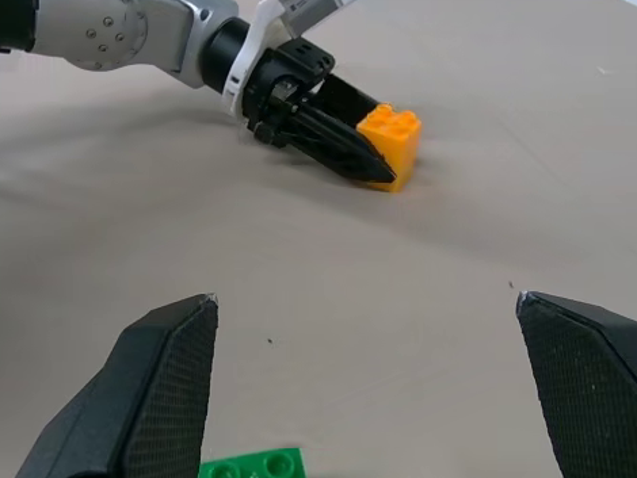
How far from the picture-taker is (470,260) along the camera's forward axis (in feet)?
0.96

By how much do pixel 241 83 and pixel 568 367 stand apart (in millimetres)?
283

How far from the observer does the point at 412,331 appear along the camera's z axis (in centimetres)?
24.8

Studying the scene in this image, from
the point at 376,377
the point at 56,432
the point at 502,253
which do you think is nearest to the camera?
the point at 56,432

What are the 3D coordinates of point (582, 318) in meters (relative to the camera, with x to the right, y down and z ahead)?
(0.041, 0.012, 0.082)

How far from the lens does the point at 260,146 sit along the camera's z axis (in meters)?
0.36

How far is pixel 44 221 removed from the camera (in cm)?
29.4

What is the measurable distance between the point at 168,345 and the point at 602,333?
0.204ft

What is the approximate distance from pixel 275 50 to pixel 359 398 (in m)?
0.22

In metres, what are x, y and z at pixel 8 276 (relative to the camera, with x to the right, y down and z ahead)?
(-0.153, 0.019, 0.260)

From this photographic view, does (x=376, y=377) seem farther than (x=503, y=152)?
No

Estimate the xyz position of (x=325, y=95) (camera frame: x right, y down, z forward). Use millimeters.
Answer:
(5, -95, 355)

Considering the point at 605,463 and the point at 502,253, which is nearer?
the point at 605,463

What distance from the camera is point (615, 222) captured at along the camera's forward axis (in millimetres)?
330

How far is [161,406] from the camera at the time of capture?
0.230ft

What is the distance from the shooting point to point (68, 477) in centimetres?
5.8

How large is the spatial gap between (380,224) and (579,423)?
23.3 centimetres

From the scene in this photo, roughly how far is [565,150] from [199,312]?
0.38 m

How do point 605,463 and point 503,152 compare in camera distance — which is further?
point 503,152

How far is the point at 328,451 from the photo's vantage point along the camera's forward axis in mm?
198

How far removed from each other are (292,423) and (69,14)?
251 millimetres

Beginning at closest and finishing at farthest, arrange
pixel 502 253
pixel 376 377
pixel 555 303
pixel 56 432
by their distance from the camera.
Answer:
1. pixel 56 432
2. pixel 555 303
3. pixel 376 377
4. pixel 502 253

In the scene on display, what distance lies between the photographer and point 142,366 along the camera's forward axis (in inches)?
2.76
